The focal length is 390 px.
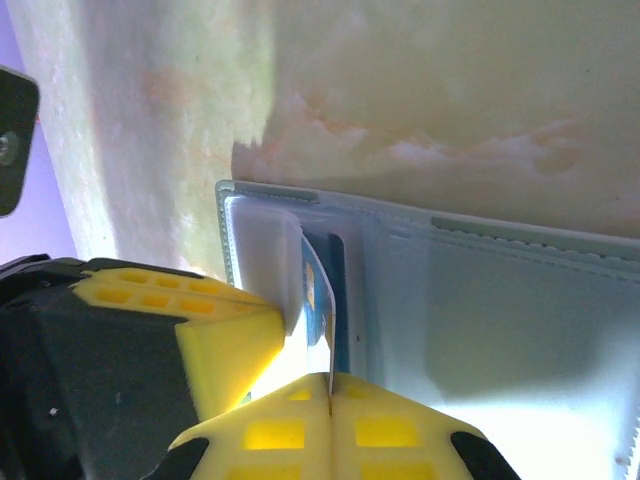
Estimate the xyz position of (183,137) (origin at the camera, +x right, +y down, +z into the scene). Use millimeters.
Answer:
(-66, -49, 185)

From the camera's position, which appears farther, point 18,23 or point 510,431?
point 18,23

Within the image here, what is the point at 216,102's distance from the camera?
0.505ft

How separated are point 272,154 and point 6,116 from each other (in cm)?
7.8

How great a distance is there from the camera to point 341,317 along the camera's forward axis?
0.367 feet

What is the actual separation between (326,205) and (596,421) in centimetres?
8.2

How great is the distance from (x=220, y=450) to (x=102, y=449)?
66mm

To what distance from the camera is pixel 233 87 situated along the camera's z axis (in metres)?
0.143

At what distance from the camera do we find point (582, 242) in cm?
7.0

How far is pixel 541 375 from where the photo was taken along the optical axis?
73 mm

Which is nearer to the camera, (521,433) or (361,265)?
(521,433)

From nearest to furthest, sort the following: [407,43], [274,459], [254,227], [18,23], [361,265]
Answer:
[274,459] < [407,43] < [361,265] < [254,227] < [18,23]

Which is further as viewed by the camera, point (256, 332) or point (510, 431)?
point (256, 332)

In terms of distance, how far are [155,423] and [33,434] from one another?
3.3 centimetres

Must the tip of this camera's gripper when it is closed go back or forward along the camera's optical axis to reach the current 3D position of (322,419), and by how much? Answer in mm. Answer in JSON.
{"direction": "back", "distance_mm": 24}

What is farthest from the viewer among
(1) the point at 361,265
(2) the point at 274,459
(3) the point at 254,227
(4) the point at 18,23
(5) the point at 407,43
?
(4) the point at 18,23

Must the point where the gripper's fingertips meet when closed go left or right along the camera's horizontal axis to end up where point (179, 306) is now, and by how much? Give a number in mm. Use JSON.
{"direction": "left", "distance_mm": 45}

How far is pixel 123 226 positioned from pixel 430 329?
283mm

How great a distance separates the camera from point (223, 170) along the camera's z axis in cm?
16.4

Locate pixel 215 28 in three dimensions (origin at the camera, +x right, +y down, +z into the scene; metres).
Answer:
(-0.039, -0.078, 0.141)

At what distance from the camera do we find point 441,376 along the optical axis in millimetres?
93

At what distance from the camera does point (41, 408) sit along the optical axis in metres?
0.103

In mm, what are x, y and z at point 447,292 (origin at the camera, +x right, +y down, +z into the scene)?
(27, 11, 84)

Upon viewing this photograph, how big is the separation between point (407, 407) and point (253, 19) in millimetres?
121

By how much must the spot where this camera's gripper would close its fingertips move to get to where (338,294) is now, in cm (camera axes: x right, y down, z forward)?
(0.3, -2.1, 1.9)

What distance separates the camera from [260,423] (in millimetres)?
70

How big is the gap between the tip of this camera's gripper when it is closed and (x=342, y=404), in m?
0.020
